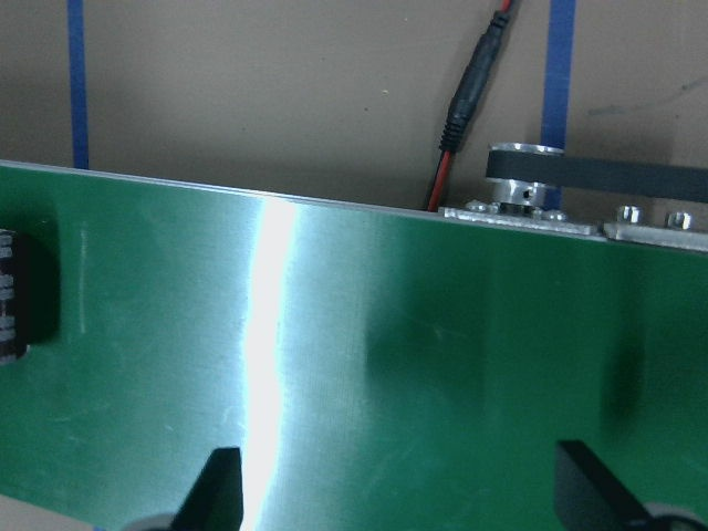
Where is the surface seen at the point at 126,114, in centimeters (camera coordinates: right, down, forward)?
(-12.3, -7.8, 26.8)

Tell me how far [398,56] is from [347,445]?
166 mm

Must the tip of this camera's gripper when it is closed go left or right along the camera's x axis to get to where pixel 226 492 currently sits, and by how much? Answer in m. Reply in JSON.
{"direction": "left", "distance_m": 0.044}

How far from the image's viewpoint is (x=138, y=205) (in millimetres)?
199

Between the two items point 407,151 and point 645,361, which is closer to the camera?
point 645,361

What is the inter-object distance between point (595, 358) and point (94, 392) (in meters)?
0.194

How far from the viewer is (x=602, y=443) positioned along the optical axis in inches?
6.40

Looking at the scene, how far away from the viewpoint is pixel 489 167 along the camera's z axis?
188mm

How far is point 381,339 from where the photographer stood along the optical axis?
178 millimetres

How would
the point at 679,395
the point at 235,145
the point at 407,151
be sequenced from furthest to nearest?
the point at 235,145
the point at 407,151
the point at 679,395

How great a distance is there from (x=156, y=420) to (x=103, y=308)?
5.1 centimetres

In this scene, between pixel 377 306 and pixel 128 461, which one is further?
pixel 128 461

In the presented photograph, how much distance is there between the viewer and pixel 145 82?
0.862 feet

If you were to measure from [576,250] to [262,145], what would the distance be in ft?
0.515

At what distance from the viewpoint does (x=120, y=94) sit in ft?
0.878

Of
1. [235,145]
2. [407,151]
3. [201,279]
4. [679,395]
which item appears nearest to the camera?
[679,395]

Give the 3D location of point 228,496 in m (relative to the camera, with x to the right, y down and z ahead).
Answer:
(-0.034, 0.060, 0.130)

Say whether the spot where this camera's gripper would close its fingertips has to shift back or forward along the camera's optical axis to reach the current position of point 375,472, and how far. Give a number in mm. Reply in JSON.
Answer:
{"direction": "forward", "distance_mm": 25}

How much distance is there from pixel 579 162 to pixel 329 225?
8.7 cm

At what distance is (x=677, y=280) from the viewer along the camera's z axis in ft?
0.495

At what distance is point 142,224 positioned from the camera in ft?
0.654

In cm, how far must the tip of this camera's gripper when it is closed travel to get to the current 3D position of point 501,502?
4.5

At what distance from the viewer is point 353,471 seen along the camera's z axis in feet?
0.611

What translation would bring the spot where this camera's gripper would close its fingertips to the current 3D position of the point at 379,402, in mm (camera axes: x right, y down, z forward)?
(-4, -10, 21)

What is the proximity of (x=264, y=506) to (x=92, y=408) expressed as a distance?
0.277 feet

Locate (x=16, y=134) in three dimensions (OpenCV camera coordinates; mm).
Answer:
(-195, -72, 287)

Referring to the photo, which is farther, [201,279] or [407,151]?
[407,151]
